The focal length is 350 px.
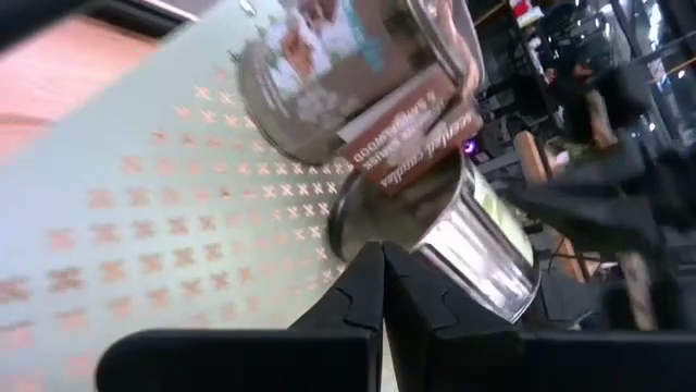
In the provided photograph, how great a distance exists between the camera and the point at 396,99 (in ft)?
0.481

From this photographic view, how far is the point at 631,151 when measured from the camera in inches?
9.07

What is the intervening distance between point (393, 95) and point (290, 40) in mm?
57

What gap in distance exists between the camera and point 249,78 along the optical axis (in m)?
0.180

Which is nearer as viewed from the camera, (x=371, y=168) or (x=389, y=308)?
(x=389, y=308)

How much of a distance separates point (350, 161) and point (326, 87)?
0.116ft

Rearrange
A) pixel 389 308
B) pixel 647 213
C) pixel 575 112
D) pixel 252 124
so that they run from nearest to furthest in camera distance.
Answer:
pixel 389 308
pixel 252 124
pixel 647 213
pixel 575 112

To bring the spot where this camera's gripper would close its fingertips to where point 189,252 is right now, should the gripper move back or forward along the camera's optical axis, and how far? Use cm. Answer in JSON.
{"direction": "forward", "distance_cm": 2.6}

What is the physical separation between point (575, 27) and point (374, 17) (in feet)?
11.909

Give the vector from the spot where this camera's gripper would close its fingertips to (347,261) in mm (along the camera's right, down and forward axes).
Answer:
(-12, 16, 92)

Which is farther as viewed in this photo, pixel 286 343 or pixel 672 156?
pixel 672 156

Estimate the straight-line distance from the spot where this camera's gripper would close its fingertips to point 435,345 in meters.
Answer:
0.052

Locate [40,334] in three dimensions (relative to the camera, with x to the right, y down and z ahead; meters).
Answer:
(-0.084, 0.036, 0.094)

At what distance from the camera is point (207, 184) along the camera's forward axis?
151 mm

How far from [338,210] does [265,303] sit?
0.071m

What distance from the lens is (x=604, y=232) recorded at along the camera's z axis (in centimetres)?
22.1

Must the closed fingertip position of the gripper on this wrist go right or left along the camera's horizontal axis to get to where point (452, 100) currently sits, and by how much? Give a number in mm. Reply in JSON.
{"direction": "right", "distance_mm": 32}

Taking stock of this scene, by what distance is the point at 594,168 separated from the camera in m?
0.236

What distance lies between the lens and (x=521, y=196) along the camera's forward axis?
0.242 metres

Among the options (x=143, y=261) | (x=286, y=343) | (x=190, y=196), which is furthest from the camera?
(x=190, y=196)

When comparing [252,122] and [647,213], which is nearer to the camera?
[252,122]

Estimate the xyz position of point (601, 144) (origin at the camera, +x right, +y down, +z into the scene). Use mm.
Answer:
(175, -39, 242)

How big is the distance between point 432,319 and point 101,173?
0.118 metres

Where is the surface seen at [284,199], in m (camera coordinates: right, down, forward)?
(-0.035, 0.000, 0.186)

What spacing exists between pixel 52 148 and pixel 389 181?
5.03 inches

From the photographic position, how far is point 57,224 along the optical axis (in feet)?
0.342

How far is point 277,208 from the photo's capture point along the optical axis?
18.0cm
